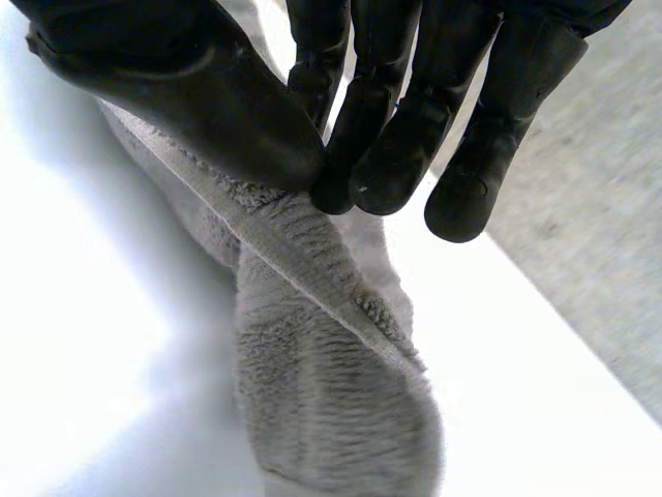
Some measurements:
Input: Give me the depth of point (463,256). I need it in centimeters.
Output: Somewhere near 53.8 centimeters.
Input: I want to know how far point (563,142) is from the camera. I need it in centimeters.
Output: Looks like 55.4 centimeters.
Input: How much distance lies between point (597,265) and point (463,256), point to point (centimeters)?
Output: approx 18.6 centimeters
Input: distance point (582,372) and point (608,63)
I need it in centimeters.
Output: My estimate is 39.1 centimeters.
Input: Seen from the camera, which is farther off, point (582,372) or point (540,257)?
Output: Point (540,257) is farther.
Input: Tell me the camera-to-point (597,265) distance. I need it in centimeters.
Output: I'd estimate 54.7 centimeters.
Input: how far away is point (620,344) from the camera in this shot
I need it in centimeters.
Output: Estimated at 54.1 centimeters.
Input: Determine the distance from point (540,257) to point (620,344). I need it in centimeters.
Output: It's about 15.0 centimeters.
